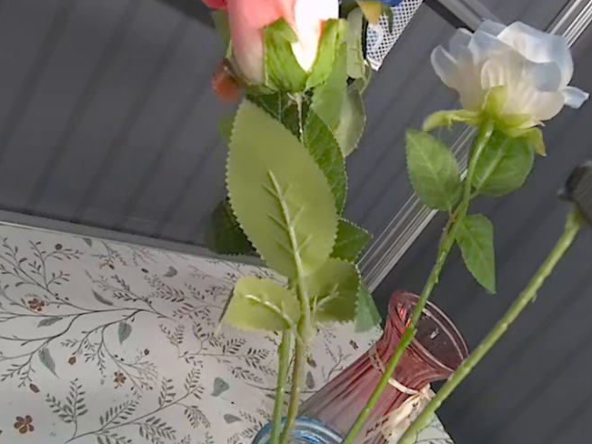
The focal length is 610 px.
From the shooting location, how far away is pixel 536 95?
36.0 centimetres

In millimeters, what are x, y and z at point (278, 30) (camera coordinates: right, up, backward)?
(-6, 65, -222)

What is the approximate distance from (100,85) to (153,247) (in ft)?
0.74

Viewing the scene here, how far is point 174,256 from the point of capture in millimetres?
816

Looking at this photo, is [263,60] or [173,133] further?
[173,133]

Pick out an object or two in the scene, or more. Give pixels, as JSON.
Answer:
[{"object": "red glass vase", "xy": [403, 369]}]

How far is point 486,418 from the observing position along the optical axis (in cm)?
92.5

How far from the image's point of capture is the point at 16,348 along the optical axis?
1.874ft

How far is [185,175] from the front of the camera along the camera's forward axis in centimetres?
80.7

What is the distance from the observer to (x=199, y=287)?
2.613 ft

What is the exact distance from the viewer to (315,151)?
260 millimetres

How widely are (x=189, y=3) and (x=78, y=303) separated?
317 millimetres

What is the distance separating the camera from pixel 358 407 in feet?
1.95

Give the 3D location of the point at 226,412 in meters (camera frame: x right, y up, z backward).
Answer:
(-0.073, -0.193, -0.666)

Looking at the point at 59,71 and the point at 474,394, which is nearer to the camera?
the point at 59,71

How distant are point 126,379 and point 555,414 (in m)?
0.59

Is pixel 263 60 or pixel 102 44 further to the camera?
pixel 102 44

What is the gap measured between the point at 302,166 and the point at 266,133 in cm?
1.7
